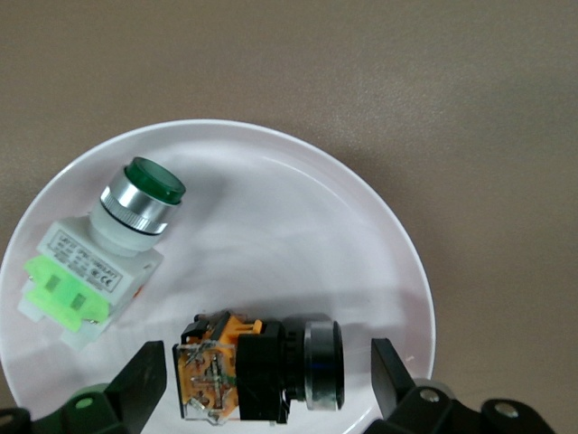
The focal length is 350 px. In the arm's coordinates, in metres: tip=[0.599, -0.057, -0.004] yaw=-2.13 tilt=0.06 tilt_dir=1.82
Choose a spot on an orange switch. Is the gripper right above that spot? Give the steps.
Orange switch: at (257, 366)
Where the gripper would land: (268, 345)
Gap right in the image ≈ -0.001 m
Gap up in the image ≈ 0.007 m, ignoring height (the point only appears below the landing spot because of the viewpoint)
Image right, in the arm's axes = (cos(yaw), sin(yaw)) = (cos(-2.13), sin(-2.13)) = (-0.531, -0.848)
Image up, in the arm's axes = (-sin(yaw), cos(yaw)) = (0.848, -0.531)
Move = gap right × image right + gap up × image up = -0.001 × (-0.531, -0.848) + 0.007 × (0.848, -0.531) = (0.006, -0.003) m
Goal = tip + move = (0.599, -0.057) + (0.006, -0.003) = (0.605, -0.060) m
Length of the move = √(0.006² + (-0.003)²) = 0.007 m
Lined up (within 0.02 m)? 0.007 < 0.02, so yes
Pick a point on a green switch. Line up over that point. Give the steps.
Green switch: at (99, 258)
Where the gripper would land: (268, 345)
Gap right in the image ≈ -0.058 m
Gap up in the image ≈ 0.051 m
Image right, in the arm's axes = (cos(yaw), sin(yaw)) = (cos(-2.13), sin(-2.13)) = (-0.531, -0.848)
Image up, in the arm's axes = (-sin(yaw), cos(yaw)) = (0.848, -0.531)
Move = gap right × image right + gap up × image up = -0.058 × (-0.531, -0.848) + 0.051 × (0.848, -0.531) = (0.074, 0.022) m
Goal = tip + move = (0.599, -0.057) + (0.074, 0.022) = (0.673, -0.035) m
Length of the move = √(0.074² + 0.022²) = 0.077 m
Lined up to begin with (within 0.02 m)? 0.077 ≥ 0.02, so no
